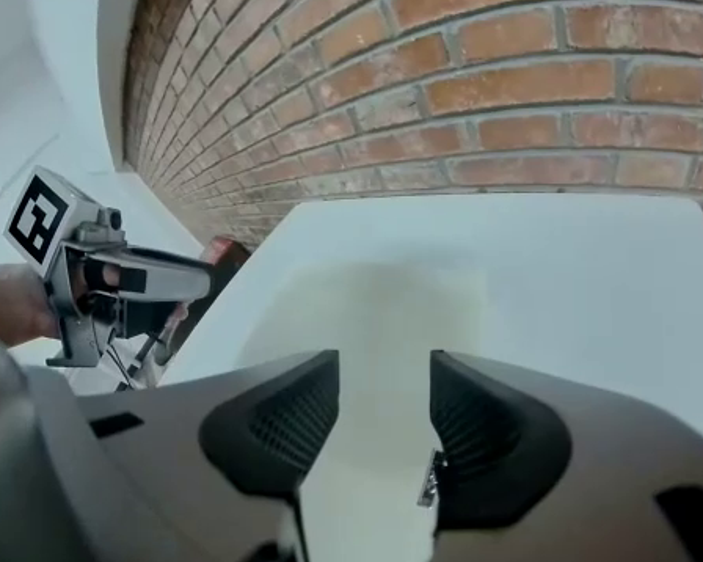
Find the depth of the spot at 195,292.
7.4 inches.
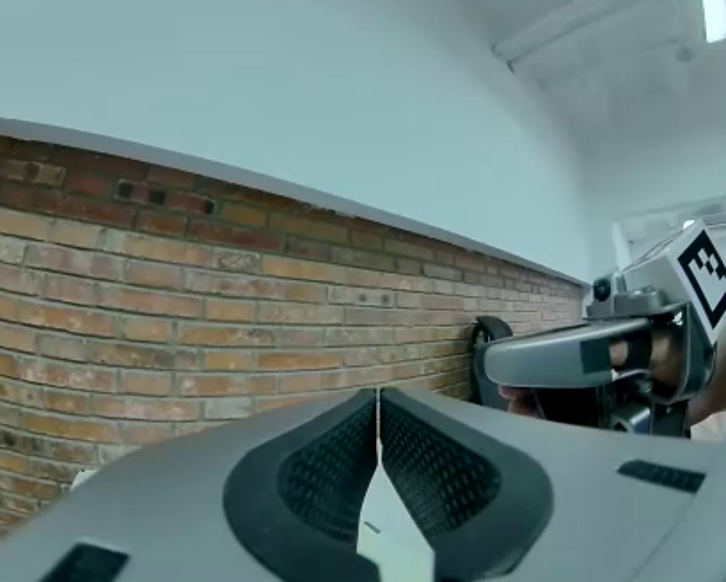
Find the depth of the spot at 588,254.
80.1 inches.
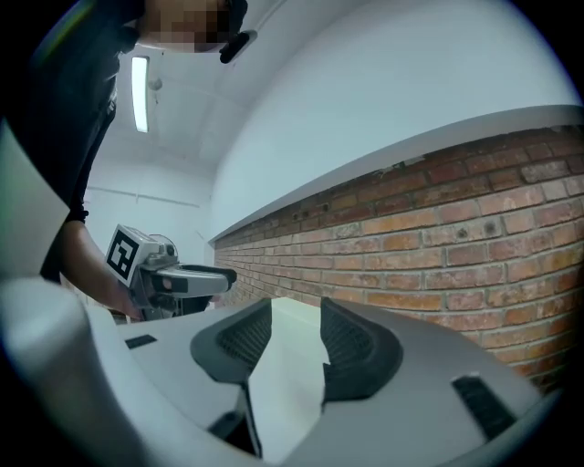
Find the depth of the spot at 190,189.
90.6 inches.
